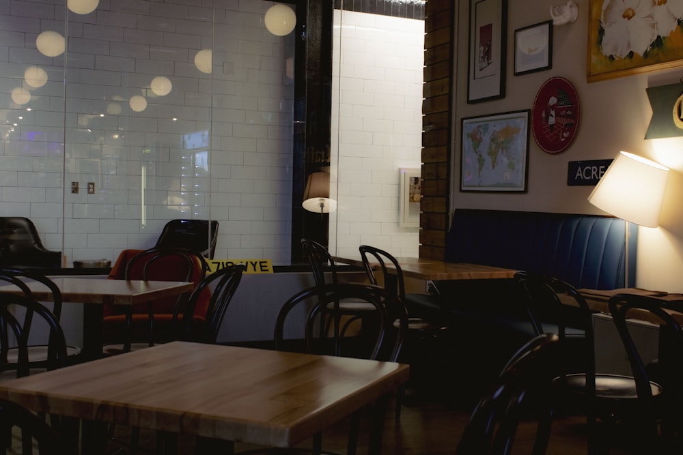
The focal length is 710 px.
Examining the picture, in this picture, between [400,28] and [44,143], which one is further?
[400,28]

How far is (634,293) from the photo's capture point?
3.37 m

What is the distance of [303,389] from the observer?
5.11 feet

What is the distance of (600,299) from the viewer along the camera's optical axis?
3193 mm

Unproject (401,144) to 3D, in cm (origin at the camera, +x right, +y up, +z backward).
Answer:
(52, 73, -621)

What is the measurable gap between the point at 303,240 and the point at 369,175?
139 cm

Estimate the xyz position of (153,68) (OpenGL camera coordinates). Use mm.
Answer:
(-1464, 1238, -5527)

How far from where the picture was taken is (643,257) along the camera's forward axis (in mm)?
4020

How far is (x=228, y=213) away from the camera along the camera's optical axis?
5777 mm

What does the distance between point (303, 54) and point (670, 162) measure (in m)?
3.16

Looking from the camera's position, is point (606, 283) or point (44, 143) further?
point (44, 143)

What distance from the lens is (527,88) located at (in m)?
4.96

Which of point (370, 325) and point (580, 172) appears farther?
point (370, 325)

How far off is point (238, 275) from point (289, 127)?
3055mm

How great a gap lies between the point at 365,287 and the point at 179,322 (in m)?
2.28

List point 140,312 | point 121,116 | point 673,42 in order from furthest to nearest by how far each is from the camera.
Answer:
point 121,116 > point 140,312 > point 673,42

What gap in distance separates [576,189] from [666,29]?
109 cm

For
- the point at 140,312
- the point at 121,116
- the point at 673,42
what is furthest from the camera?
the point at 121,116

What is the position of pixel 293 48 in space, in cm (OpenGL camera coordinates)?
(-40, 150, -595)

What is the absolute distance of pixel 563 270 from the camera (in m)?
4.40

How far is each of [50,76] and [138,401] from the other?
4389mm

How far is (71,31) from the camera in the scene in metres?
5.25

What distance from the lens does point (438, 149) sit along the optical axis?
591cm
